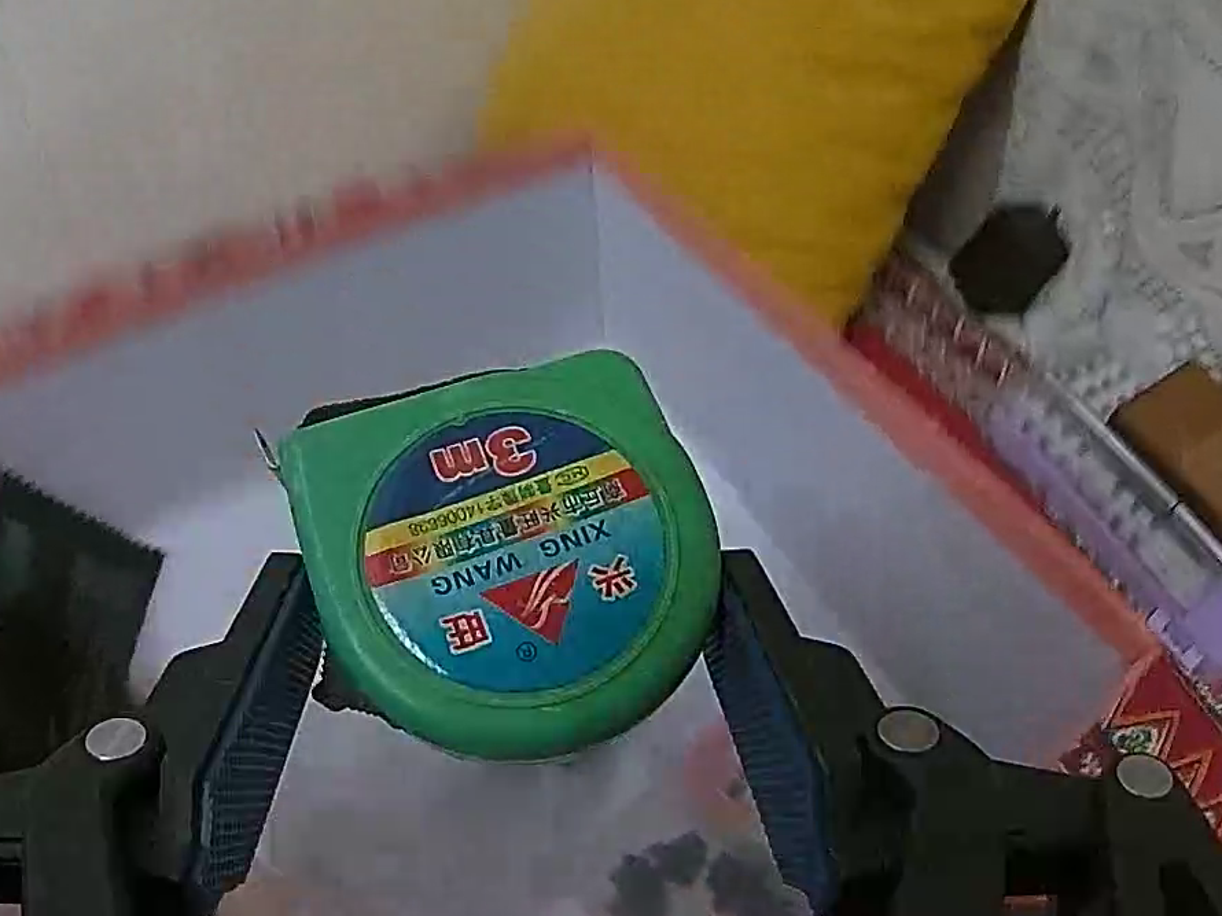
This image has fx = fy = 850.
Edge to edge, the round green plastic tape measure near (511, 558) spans 5 cm.
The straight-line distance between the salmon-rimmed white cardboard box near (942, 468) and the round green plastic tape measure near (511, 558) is 18 cm.
